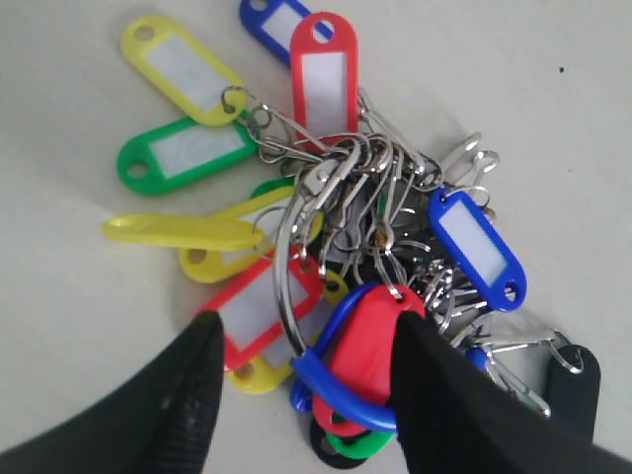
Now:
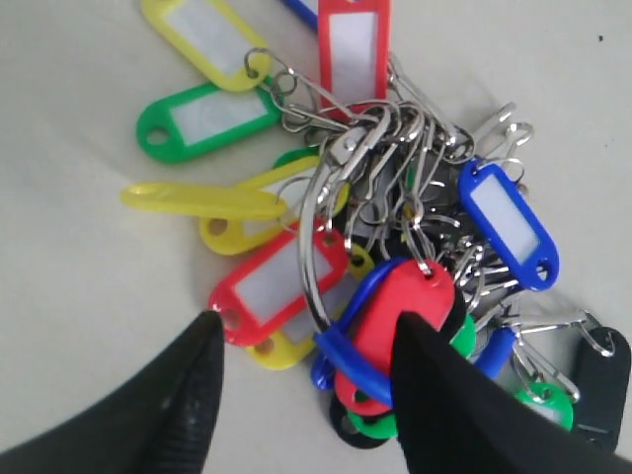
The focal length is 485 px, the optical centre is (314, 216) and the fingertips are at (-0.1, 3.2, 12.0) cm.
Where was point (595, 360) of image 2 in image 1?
[565, 378]
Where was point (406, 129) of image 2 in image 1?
[376, 160]
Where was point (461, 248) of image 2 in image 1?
[431, 272]
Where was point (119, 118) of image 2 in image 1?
[101, 153]
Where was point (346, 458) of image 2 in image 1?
out of view
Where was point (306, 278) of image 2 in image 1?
[282, 305]
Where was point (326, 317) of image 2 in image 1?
[301, 342]
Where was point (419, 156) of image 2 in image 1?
[389, 184]
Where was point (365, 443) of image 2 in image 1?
[345, 464]
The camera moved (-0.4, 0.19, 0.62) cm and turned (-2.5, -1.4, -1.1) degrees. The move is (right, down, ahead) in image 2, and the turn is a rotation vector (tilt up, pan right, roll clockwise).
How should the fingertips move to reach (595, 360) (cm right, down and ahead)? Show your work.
Match in image 1: (565, 378)
Lens distortion: small
Corrected for the turn = (565, 378) rotated by (2.5, 1.4, 1.1) degrees = (574, 362)
Parallax in x = 574 − 595 = -21 px
Pixels from centre = 574 − 314 = 260 px
Depth = (focal length × move right − pixels from centre × move ahead) ÷ parallax = (485 × (-0.4) − 260 × 0.62) ÷ (-21) = (-194 − 161.2) ÷ (-21) = -355.2 ÷ (-21) = 16.9 cm
Right of the camera = (x − centre x) × depth ÷ focal length = (595 − 314) × 16.9 ÷ 485 = 9.8 cm
Down from the camera = (y − centre y) × depth ÷ focal length = (360 − 216) × 16.9 ÷ 485 = 5.0 cm
Offset = (right, down, depth) − fingertips = (9.8, 5.0, 16.9) − (-0.1, 3.2, 12.0) = (9.9, 1.8, 4.9) cm
Would the fingertips close on that exact spot? no
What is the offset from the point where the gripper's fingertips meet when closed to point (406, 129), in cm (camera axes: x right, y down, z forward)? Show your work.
Match in image 1: (376, 160)
Lens distortion: small
Corrected for the turn = (376, 160) rotated by (2.5, 1.4, 1.1) degrees = (390, 140)
Parallax in x = 390 − 406 = -16 px
Pixels from centre = 390 − 314 = 76 px
Depth = (focal length × move right − pixels from centre × move ahead) ÷ parallax = (485 × (-0.4) − 76 × 0.62) ÷ (-16) = (-194 − 47.12) ÷ (-16) = -241.12 ÷ (-16) = 15.1 cm
Right of the camera = (x − centre x) × depth ÷ focal length = (406 − 314) × 15.1 ÷ 485 = 2.9 cm
Down from the camera = (y − centre y) × depth ÷ focal length = (129 − 216) × 15.1 ÷ 485 = -2.7 cm
Offset = (right, down, depth) − fingertips = (2.9, -2.7, 15.1) − (-0.1, 3.2, 12.0) = (3.0, -5.9, 3.1) cm
Would the fingertips close on that exact spot? no
